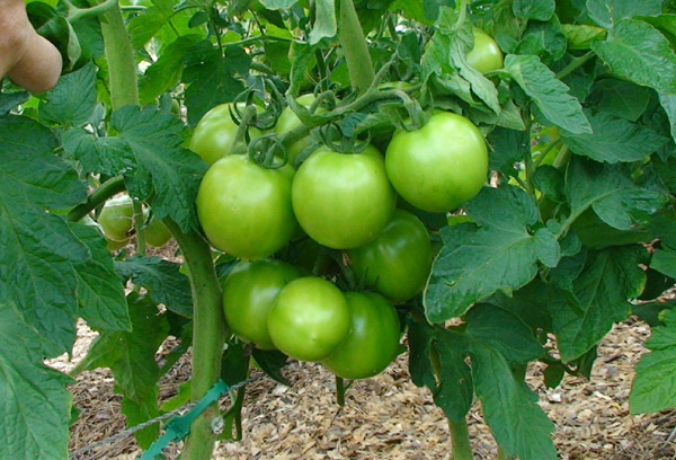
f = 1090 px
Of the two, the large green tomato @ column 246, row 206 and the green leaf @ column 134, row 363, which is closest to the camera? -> large green tomato
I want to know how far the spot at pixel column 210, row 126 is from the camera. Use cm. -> 82.5
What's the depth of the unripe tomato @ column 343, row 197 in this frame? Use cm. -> 70.6
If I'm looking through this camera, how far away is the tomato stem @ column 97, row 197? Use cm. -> 80.0
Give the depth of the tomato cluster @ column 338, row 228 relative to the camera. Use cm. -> 71.8
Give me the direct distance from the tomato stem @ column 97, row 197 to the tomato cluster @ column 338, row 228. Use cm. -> 19.6
